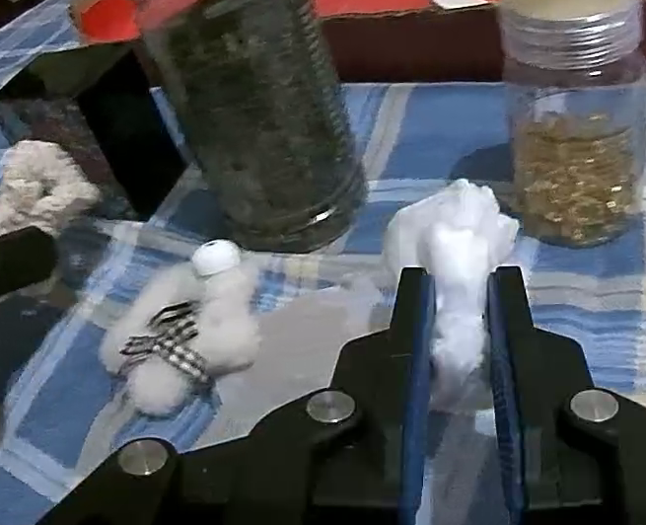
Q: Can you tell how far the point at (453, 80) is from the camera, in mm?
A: 260
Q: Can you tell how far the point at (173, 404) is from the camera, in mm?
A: 175
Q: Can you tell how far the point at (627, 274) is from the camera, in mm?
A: 165
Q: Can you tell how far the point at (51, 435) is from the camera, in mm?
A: 186
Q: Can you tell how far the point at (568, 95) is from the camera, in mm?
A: 147
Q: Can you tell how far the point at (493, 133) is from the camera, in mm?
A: 230
